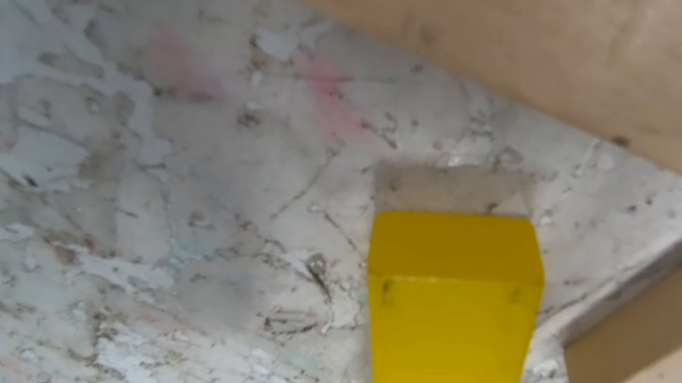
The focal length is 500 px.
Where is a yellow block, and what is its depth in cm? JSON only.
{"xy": [454, 268], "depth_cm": 8.4}
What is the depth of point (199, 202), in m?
0.095
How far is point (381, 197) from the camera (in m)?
0.092
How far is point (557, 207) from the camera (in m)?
0.092
